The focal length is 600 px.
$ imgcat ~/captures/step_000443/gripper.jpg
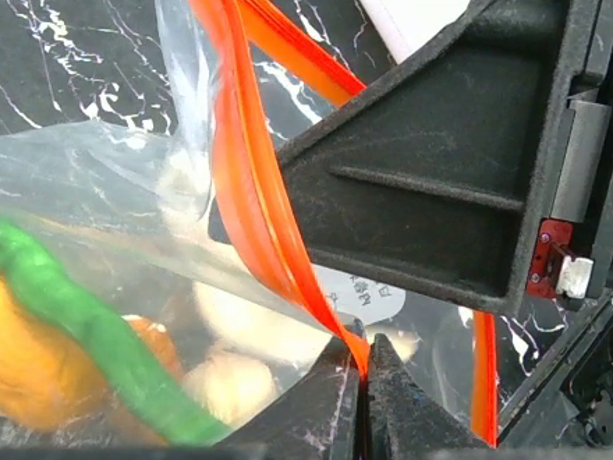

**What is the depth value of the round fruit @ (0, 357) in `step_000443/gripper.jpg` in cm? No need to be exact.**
Depth: 30 centimetres.

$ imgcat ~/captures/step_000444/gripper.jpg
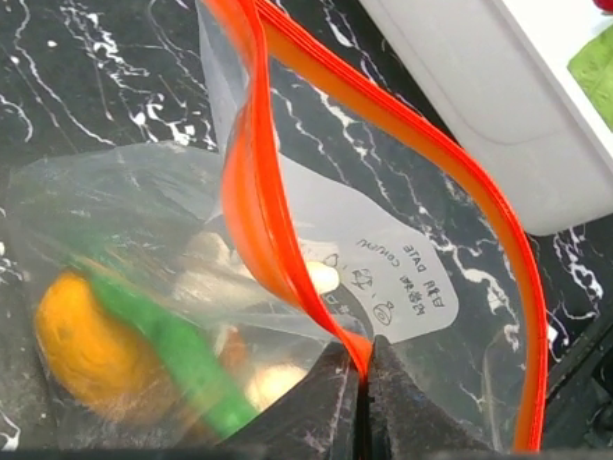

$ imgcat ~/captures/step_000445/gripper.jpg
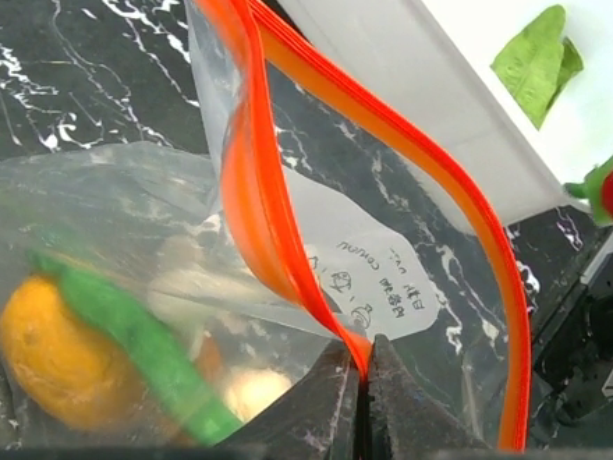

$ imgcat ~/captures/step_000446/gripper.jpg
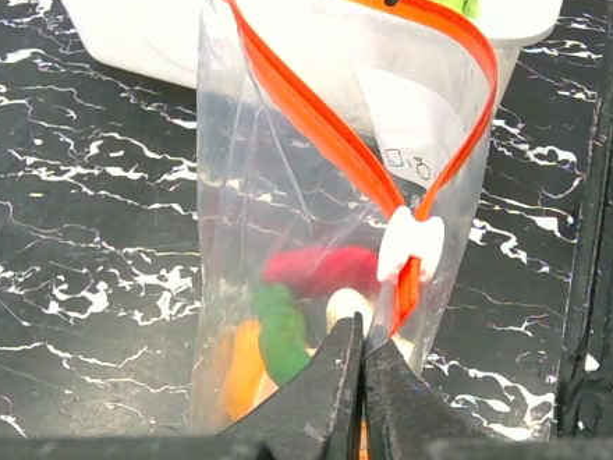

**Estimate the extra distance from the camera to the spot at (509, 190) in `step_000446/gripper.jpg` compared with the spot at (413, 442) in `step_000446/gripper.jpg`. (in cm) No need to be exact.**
It's 40 centimetres deeper.

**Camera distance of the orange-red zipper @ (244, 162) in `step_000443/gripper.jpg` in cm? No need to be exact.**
Close to 12 centimetres.

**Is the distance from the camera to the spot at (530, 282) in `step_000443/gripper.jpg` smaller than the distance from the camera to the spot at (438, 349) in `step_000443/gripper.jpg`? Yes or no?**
yes

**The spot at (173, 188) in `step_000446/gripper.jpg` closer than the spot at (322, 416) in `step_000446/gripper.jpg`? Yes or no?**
no

